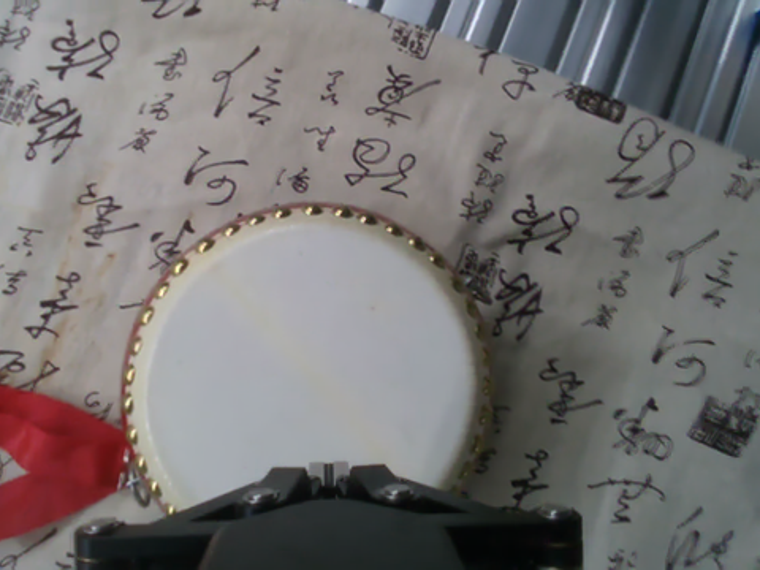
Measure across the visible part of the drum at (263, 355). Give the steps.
Real size: about 15.5 cm
Opposite edges: (124, 367), (482, 337)
Apparent size = sqrt((482 - 124)^2 + (367 - 337)^2) = 359 px
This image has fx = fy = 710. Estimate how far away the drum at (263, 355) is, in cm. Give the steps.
Distance = focal length * real size / apparent size = 710 * 15.5 / 359 = 30.7 cm
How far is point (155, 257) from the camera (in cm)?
41.8
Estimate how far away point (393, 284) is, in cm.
30.9
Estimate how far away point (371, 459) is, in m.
0.299
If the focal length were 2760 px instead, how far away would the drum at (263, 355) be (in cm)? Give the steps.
Distance = focal length * real size / apparent size = 2760 * 15.5 / 359 = 119.2 cm
